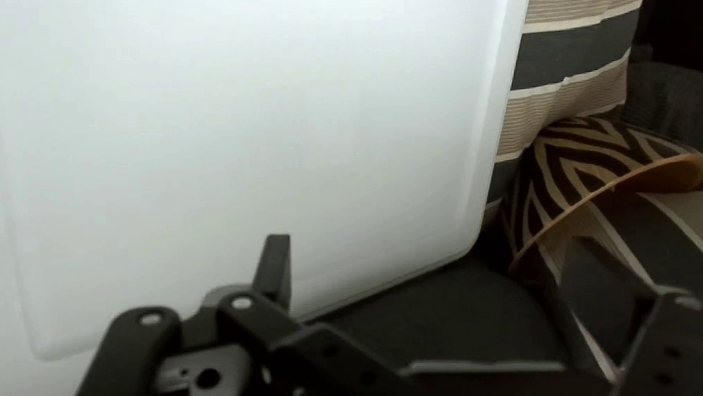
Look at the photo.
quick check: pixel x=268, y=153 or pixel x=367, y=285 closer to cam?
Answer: pixel x=268, y=153
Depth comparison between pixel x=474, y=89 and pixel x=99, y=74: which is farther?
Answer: pixel x=474, y=89
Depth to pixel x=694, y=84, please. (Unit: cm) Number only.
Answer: 94.7
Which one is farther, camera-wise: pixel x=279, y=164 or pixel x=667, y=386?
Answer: pixel x=279, y=164
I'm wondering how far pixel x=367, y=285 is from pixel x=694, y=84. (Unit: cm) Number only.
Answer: 78.6
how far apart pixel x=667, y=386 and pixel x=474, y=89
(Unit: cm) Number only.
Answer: 50.2
